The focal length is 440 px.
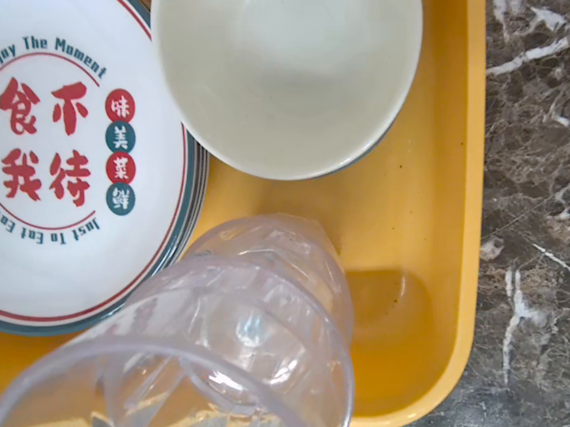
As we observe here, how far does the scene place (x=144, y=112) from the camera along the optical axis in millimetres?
254

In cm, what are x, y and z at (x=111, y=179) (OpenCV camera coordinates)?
(-9.9, -1.8, 26.5)

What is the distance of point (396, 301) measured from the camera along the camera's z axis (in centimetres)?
27.0

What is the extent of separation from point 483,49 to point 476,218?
0.226ft

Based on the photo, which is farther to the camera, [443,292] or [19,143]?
[19,143]

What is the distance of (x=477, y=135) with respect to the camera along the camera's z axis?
0.187 m

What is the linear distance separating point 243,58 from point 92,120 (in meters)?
0.100

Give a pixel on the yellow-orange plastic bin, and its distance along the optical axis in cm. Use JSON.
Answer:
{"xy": [443, 172], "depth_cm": 23.1}

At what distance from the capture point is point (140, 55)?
9.65 inches

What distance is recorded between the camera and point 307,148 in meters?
0.198

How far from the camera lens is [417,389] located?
0.212m

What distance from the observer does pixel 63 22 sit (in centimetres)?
25.9

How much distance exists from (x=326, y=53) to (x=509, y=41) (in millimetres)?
114

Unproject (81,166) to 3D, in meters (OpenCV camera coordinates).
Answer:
(-0.117, -0.025, 0.268)

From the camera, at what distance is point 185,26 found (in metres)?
0.201

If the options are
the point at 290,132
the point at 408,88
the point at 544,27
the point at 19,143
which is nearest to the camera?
the point at 408,88

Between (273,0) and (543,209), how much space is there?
0.631ft

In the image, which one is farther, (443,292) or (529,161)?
(529,161)
